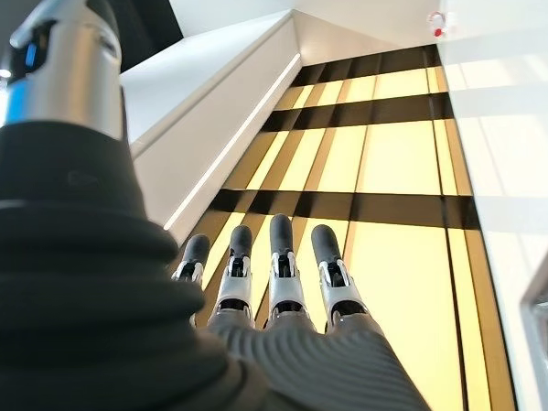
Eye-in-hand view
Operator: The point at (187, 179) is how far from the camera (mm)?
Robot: The point at (187, 179) sits about 906 mm away.
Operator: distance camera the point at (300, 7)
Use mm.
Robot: I'd estimate 1581 mm.
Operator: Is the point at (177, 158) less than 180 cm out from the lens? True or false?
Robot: true
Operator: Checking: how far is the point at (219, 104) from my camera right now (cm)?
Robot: It's 103.6 cm away.
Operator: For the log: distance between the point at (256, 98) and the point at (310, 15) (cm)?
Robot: Straight line: 72.1 cm.
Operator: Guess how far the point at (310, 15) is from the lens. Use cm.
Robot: It's about 159.3 cm away.
